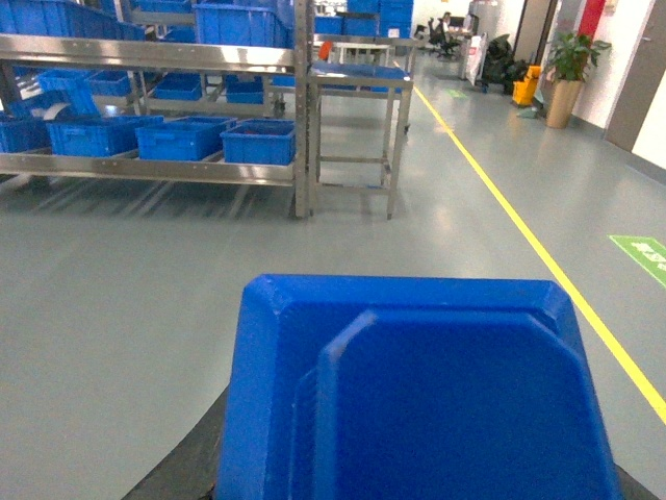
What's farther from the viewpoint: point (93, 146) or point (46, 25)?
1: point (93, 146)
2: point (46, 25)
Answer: 1
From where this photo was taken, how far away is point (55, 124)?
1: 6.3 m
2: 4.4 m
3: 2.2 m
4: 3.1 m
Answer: 3
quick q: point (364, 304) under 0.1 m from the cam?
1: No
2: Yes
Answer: 2
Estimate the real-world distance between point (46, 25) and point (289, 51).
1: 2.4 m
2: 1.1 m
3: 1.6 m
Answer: 2
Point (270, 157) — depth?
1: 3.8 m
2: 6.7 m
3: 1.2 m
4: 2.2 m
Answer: 4
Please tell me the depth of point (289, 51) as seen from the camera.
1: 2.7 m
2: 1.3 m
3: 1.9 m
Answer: 3
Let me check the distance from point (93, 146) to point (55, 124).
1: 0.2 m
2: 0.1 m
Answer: 1
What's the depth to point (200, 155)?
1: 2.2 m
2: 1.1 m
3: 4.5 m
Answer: 1
